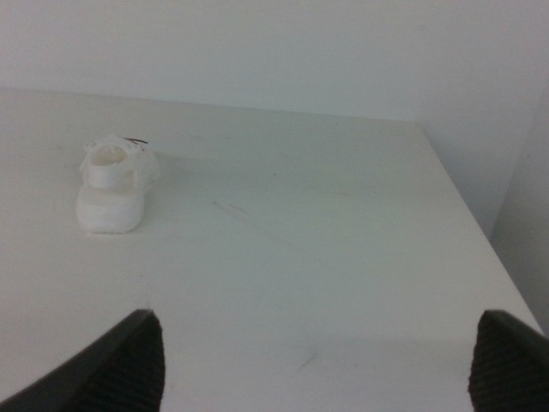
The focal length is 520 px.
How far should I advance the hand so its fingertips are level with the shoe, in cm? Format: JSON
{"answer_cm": 28.9}

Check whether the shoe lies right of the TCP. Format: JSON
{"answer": false}

